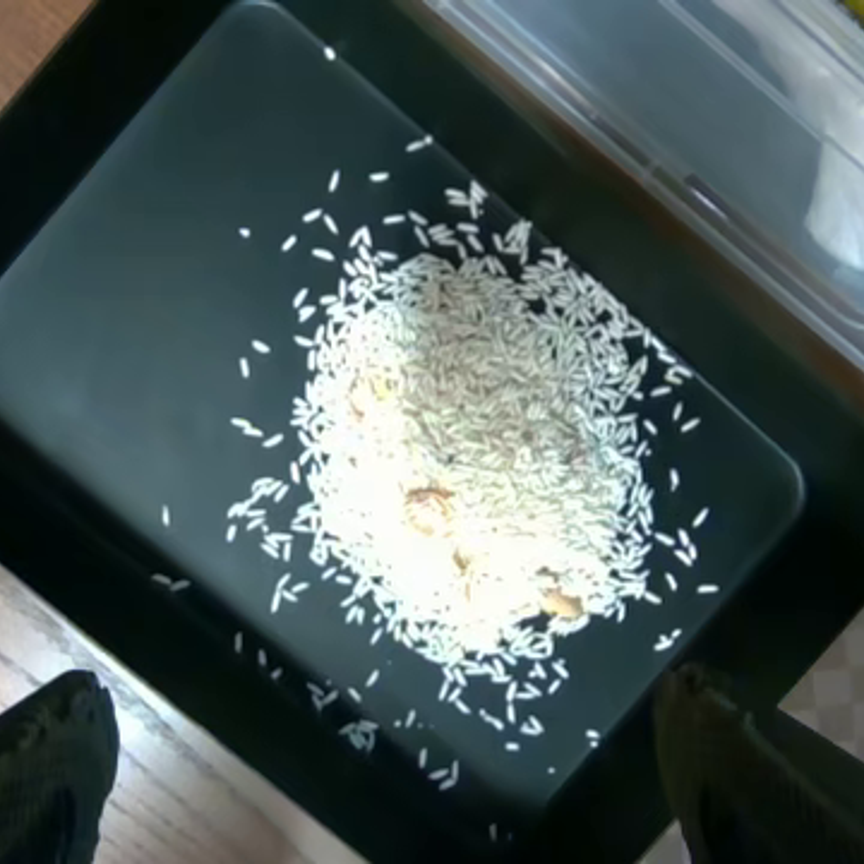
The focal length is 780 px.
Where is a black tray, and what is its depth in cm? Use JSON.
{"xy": [46, 418], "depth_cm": 24.8}
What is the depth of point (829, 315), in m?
0.251
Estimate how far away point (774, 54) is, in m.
0.169
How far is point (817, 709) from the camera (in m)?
0.261
